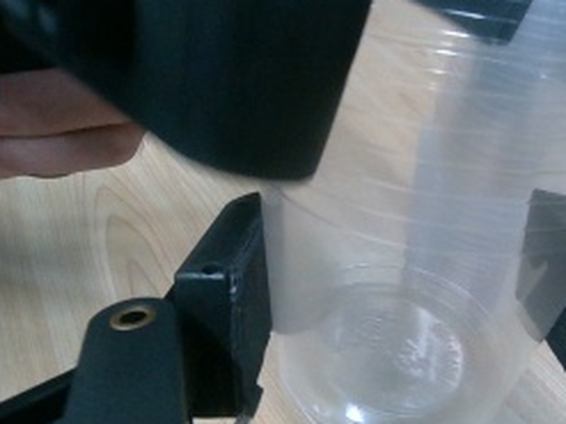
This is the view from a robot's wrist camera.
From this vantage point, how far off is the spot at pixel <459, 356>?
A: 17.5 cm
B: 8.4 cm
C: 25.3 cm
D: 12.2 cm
B
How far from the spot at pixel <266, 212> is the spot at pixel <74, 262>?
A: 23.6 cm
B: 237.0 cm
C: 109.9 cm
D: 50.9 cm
A
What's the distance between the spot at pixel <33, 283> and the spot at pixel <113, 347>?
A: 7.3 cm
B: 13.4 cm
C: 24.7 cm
C
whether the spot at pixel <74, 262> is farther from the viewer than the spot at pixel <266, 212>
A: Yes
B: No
A
